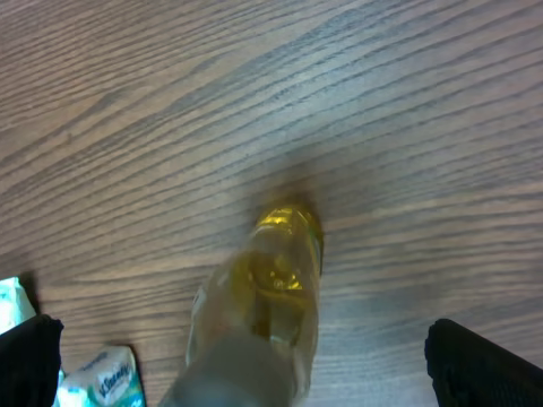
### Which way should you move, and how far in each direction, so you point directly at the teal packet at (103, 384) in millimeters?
Left by 97 millimeters and down by 135 millimeters.

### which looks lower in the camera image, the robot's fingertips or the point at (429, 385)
The point at (429, 385).

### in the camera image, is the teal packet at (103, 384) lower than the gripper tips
Yes.

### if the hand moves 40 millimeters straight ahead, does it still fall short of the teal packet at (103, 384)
Yes.

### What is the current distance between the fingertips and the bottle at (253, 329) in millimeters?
3 millimeters.

